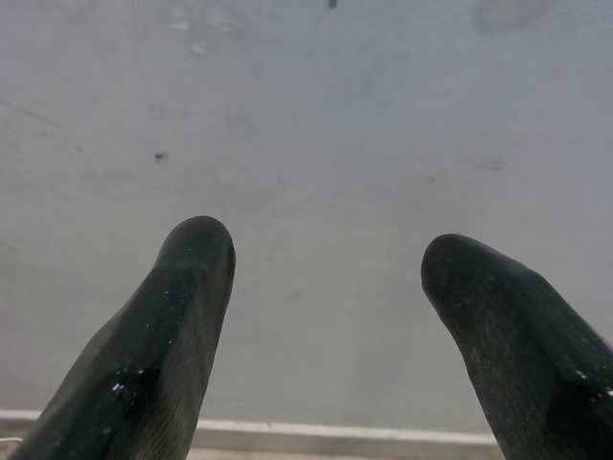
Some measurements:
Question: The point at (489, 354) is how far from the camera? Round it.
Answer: 0.07 meters.

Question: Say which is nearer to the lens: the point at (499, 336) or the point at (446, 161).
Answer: The point at (499, 336).

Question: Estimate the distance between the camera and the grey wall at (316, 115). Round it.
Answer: 0.45 meters.

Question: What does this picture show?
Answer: Two dark gripper fingers are spread apart in front of a plain grey surface with some marks and a pale strip along the bottom.

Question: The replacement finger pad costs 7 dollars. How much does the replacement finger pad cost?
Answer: 7 dollars

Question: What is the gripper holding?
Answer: Nothing, it appears empty.

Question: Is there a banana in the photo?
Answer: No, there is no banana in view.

